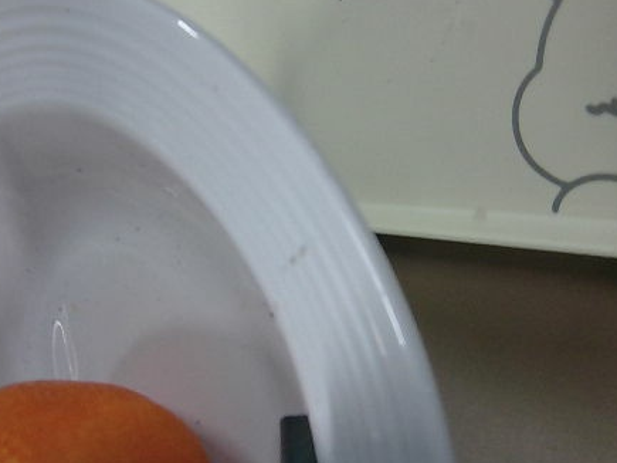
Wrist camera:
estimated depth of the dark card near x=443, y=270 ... Dark card not visible.
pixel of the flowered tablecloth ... Not in frame.
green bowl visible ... No.
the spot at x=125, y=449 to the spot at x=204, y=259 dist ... 5.0cm.
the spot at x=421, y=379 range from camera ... 11.3cm.
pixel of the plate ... x=175, y=165
